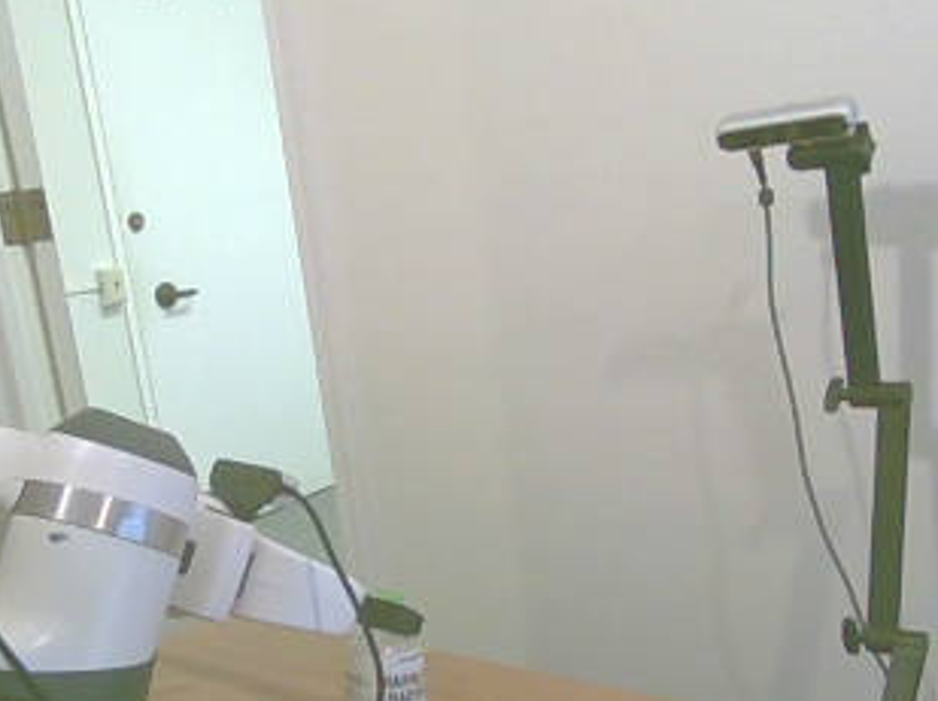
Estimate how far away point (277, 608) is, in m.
0.73
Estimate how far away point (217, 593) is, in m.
0.72
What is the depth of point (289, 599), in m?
0.73
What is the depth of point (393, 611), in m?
0.86
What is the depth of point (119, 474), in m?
0.64
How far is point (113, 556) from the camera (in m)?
0.63
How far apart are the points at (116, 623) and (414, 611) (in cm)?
28.9
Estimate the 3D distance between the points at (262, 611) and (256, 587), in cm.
1.5
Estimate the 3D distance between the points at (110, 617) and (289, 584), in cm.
13.4
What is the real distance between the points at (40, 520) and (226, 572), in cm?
12.6
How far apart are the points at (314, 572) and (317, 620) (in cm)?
3.1
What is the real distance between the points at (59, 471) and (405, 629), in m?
0.32
